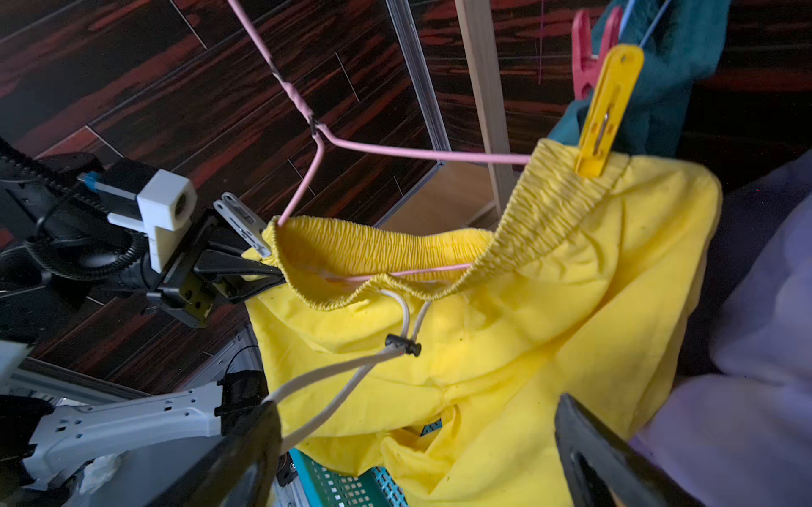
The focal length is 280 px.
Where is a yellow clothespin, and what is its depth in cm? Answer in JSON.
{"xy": [621, 69], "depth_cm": 13.4}
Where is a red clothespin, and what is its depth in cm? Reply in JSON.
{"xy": [588, 64], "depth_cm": 16.6}
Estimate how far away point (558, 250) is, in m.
0.191
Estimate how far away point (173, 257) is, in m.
0.252
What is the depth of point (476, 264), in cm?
17.8
